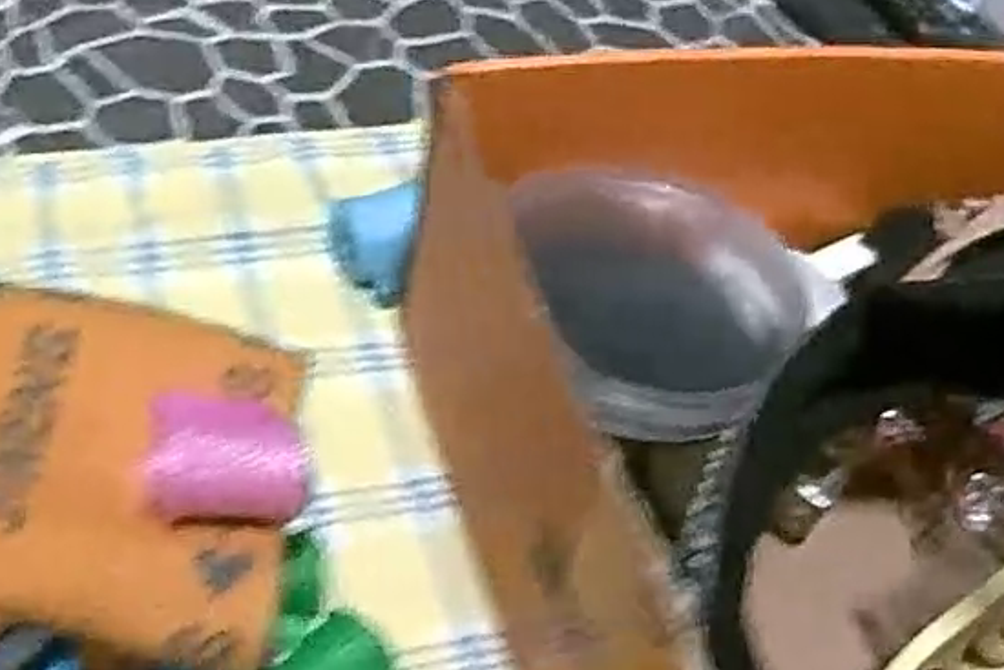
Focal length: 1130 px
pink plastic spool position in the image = x=223, y=460
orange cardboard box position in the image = x=588, y=607
